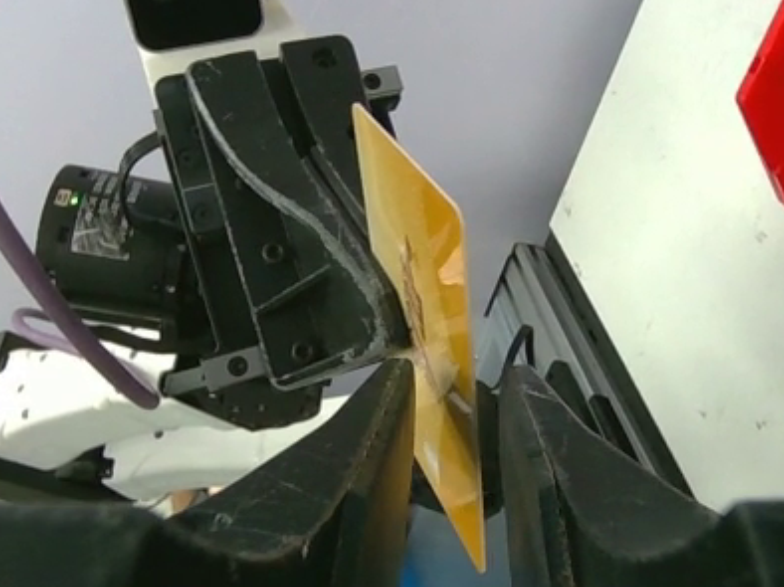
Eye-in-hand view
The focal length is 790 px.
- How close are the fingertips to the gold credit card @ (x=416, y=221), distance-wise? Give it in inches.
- 1.2 inches
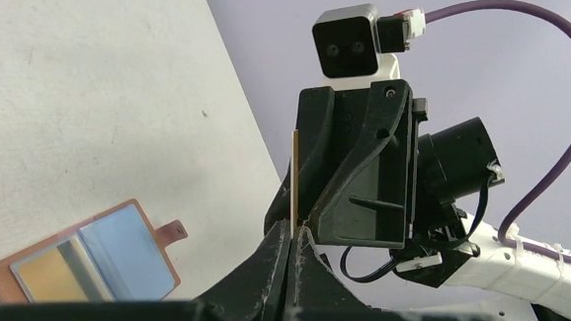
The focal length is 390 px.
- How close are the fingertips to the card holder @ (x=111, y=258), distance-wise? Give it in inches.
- 10.3 inches
